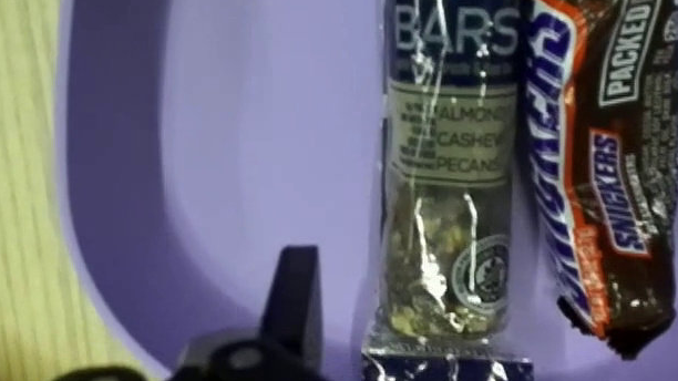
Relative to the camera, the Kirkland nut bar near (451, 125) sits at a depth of 0.19 m.
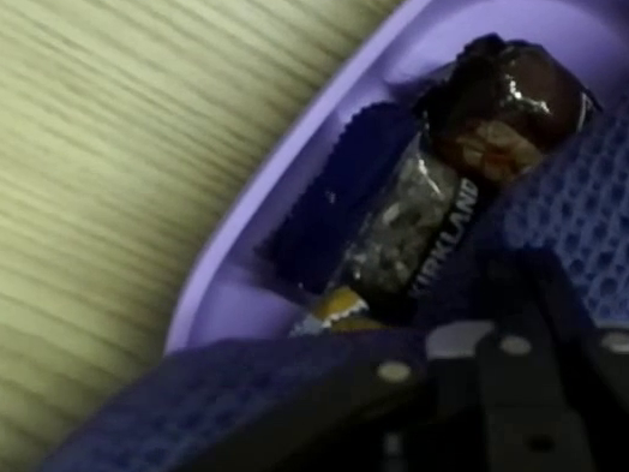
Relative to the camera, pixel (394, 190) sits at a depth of 0.19 m.
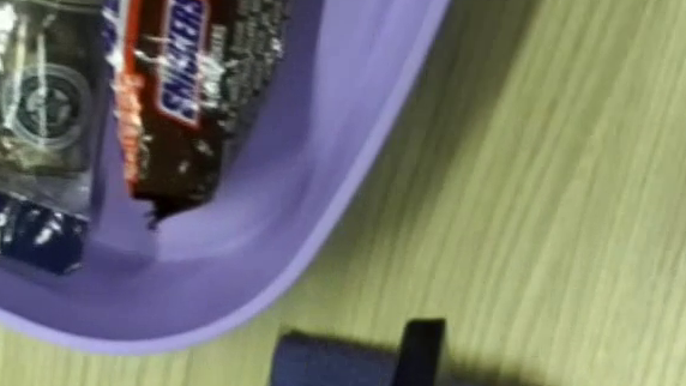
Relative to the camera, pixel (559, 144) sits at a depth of 0.22 m.
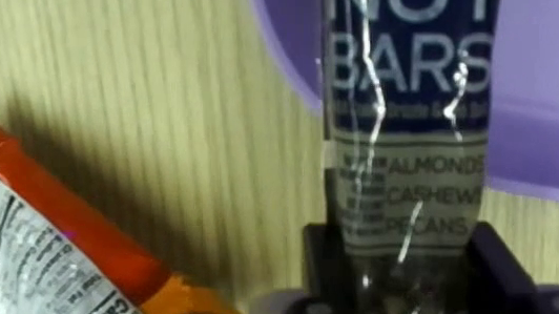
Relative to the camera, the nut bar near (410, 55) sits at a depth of 0.15 m.
